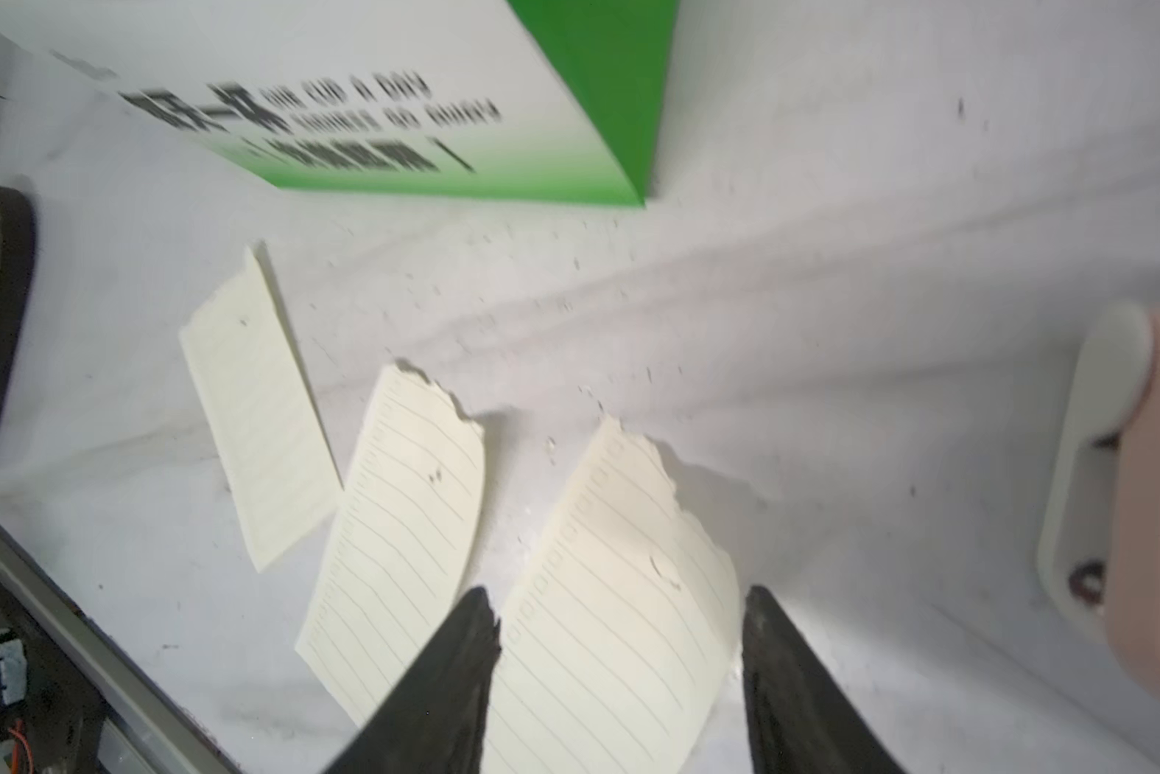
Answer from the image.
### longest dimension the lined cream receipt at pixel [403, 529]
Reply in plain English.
Lengthwise, the lined cream receipt at pixel [403, 529] comes in at around 13.1 centimetres.

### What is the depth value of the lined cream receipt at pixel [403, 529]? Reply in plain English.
The camera is separated from the lined cream receipt at pixel [403, 529] by 19.9 centimetres.

